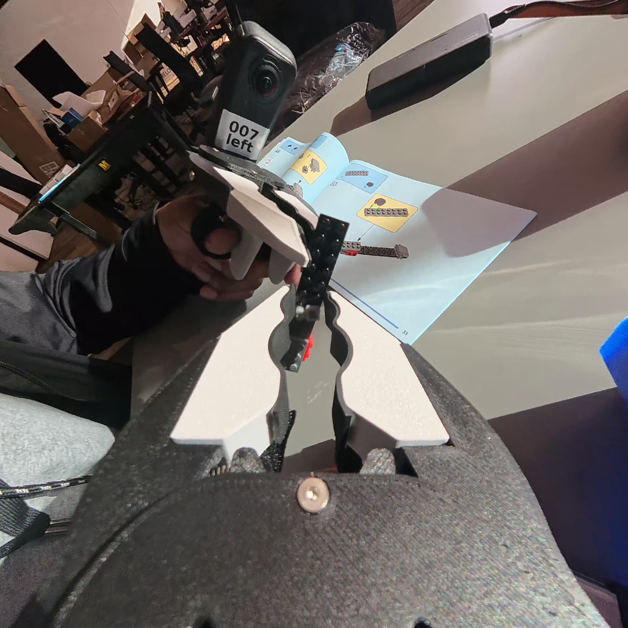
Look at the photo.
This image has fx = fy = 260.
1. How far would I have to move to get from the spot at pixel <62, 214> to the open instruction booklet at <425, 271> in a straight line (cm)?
about 194.6 centimeters
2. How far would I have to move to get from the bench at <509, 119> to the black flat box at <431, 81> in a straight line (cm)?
about 12.1 centimeters
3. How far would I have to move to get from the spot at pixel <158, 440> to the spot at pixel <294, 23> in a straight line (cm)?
about 138.2 centimeters
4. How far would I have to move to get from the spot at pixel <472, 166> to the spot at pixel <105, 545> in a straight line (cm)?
about 29.4 centimeters
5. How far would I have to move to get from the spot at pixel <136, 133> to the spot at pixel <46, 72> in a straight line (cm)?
about 263.4 centimeters
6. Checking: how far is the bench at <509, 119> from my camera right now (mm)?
about 226 millimeters
